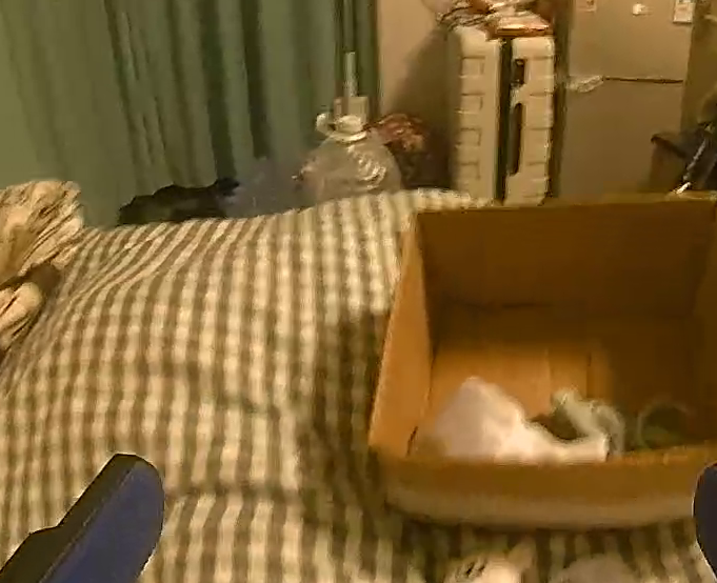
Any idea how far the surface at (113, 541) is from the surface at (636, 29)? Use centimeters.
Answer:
192.3 cm
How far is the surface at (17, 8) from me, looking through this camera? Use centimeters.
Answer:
136.3 cm
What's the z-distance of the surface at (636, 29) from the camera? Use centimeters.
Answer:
163.5 cm
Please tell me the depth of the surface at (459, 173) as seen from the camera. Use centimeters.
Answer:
185.6 cm
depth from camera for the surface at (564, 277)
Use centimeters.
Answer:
45.4 cm
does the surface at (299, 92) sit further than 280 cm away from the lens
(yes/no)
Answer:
no
